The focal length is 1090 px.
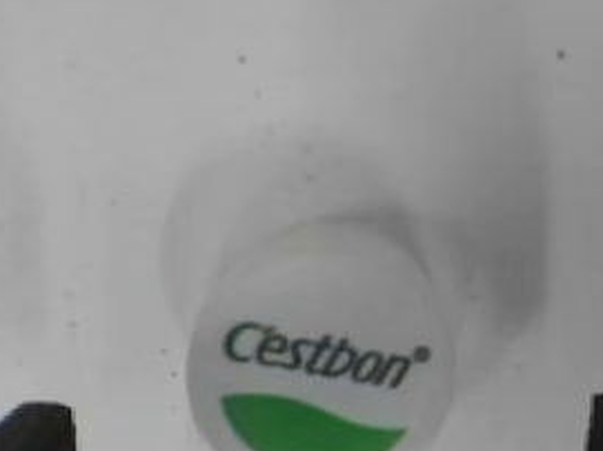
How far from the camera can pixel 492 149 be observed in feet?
0.389

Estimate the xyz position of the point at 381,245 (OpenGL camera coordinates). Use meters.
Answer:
(0.009, -0.002, -0.118)

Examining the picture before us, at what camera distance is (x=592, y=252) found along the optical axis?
12.1 cm

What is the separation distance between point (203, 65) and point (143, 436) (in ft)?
0.146

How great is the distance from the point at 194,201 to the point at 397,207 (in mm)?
23

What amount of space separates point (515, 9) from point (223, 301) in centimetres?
4.3

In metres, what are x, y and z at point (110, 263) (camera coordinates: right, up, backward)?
(-0.022, -0.004, -0.125)

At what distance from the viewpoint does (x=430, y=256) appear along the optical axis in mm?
122

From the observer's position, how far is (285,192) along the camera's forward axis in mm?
121

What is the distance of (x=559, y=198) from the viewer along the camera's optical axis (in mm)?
120

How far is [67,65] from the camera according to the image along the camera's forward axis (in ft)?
0.390

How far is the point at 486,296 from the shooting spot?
0.123 metres

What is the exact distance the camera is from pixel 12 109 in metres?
0.121

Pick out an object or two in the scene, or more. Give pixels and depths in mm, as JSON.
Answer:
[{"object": "cap", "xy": [314, 361], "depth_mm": 115}]

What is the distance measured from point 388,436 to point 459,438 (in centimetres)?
1.5
